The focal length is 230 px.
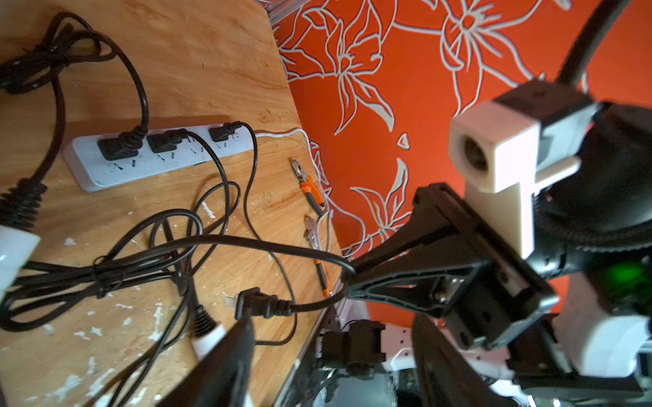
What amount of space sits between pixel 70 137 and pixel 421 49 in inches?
26.13

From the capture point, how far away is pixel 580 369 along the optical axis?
194 millimetres

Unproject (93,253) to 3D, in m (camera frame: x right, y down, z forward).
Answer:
(-0.216, 0.048, 0.208)

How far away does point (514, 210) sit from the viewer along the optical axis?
11.8cm

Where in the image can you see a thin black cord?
(279, 263)

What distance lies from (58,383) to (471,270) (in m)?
0.31

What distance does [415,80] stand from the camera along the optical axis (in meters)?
0.59

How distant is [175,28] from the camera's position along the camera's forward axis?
34.0 cm

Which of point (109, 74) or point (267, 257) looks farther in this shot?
point (267, 257)

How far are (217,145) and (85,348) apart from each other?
23.7 cm

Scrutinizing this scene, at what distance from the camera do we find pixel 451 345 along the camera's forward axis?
0.242ft

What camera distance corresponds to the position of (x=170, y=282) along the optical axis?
0.851 ft

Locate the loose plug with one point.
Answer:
(255, 302)

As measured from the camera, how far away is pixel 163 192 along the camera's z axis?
0.27 meters

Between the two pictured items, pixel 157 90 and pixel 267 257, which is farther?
pixel 267 257

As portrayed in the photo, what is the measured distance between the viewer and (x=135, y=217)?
24.3 cm

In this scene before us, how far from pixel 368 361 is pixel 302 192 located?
357 mm

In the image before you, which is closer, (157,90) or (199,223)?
(199,223)

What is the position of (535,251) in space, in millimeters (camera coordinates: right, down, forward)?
(120, 30, 134)

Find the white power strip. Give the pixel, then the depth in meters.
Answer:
(141,169), 0.234 meters
